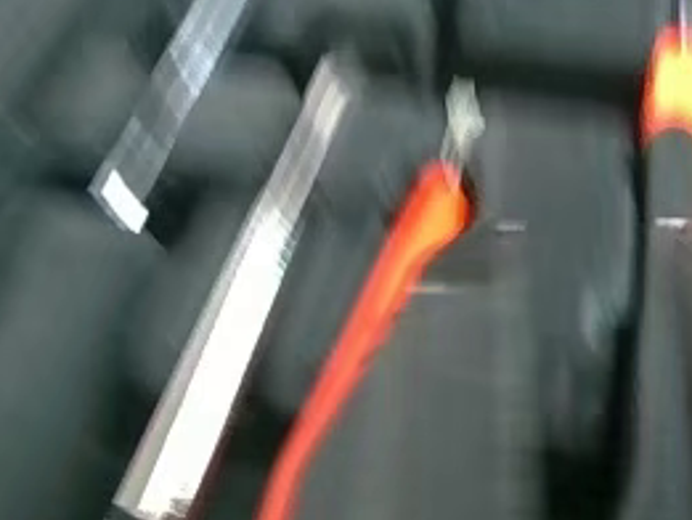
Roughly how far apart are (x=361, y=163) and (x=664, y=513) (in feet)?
0.203

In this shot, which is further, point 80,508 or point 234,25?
point 234,25

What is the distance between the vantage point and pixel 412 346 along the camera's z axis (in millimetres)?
72

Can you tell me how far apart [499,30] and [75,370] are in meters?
0.081

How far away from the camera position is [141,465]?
0.119 metres

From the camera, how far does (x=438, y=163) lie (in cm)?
14.5

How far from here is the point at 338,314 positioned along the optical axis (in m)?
0.129

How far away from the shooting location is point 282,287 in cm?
13.2

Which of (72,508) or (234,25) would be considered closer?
(72,508)

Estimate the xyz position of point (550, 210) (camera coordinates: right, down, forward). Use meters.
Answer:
(0.027, -0.006, 0.135)

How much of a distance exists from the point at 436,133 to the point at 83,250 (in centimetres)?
5.0

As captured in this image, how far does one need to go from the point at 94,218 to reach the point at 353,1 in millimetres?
54

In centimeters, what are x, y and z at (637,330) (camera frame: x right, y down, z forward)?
(3.6, 0.9, 12.7)

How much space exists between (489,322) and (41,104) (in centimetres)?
9.6

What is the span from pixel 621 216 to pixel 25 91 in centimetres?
8.3

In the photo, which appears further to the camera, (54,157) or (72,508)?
(54,157)

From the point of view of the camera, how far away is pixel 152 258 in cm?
13.5

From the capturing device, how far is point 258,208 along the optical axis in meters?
0.140

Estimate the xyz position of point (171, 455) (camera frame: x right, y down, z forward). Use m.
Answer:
(-0.019, 0.021, 0.119)

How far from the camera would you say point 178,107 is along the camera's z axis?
0.151 m

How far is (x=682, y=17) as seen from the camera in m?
0.163
